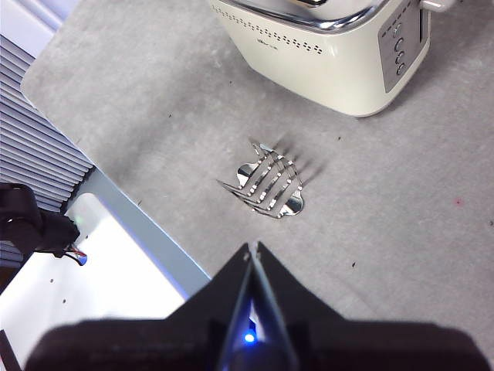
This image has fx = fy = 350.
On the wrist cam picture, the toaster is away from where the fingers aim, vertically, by 67mm up.
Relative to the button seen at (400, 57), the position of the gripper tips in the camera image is lower.
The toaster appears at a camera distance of 333mm.
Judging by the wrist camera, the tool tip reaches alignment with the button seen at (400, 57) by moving up.
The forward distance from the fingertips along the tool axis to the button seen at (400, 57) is 292mm.
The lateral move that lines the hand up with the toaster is 90mm to the right.
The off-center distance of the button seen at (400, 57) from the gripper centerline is 156mm to the right.
